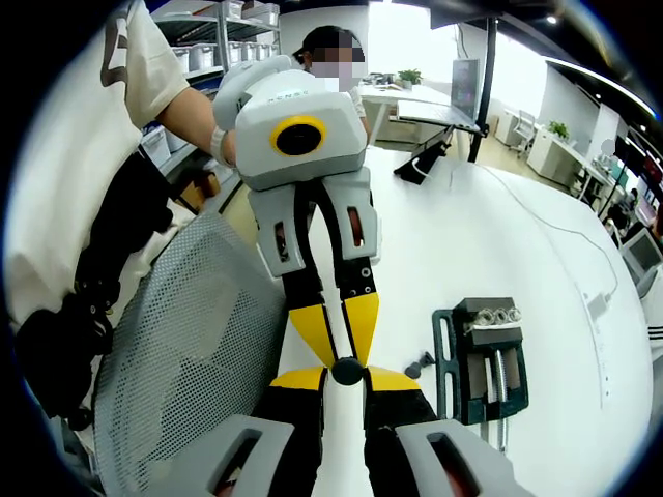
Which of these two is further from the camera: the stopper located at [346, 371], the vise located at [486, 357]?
vise
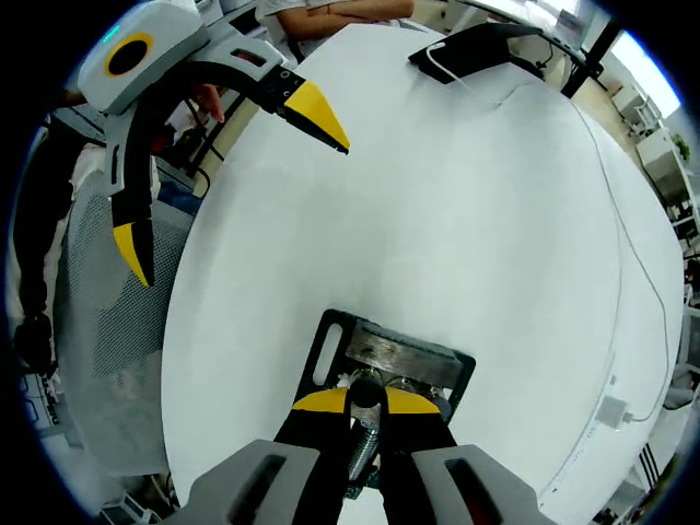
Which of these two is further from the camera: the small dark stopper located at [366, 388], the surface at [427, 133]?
surface at [427, 133]
